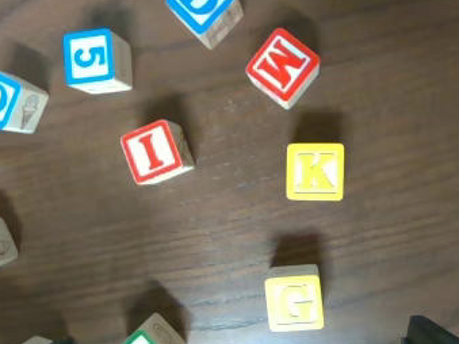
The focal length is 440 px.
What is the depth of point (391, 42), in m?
0.26
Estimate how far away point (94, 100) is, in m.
0.29
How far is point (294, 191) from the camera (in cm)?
23.9
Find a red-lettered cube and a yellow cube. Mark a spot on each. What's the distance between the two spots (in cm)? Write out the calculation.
Red-lettered cube: at (283, 64), depth: about 23.5 cm
Yellow cube: at (317, 159), depth: about 23.5 cm
Offset across the image: about 5.4 cm
Depth offset = 23.5 - 23.5 = 0.0 cm
Total distance = sqrt(offset across the image^2 + depth offset^2) = sqrt(5.4^2 + 0.0^2) = 5.4 cm
